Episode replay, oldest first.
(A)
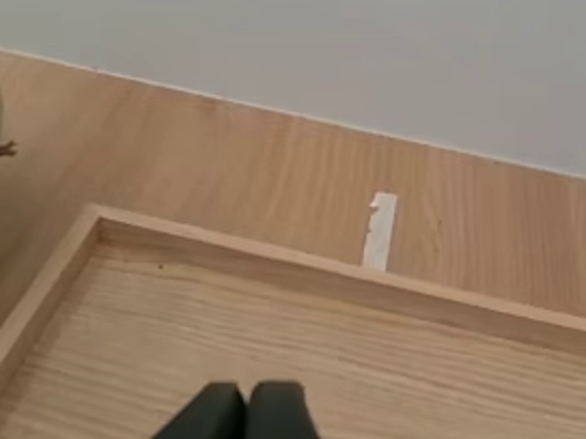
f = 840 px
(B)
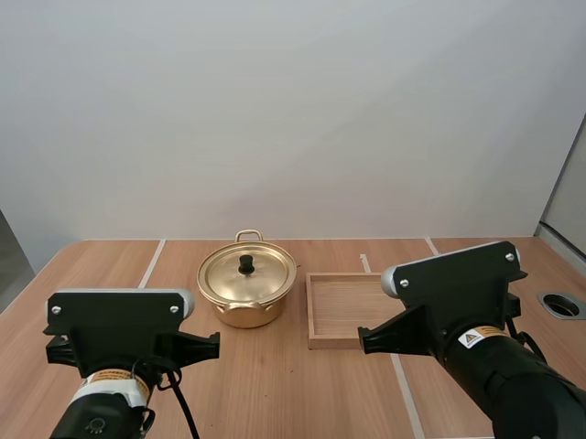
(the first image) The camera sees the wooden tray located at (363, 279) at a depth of 14 in.
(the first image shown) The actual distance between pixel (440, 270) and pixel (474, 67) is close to 5 in.
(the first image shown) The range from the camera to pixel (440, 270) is 16 in.
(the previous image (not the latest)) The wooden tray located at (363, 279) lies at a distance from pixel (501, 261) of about 4 in.
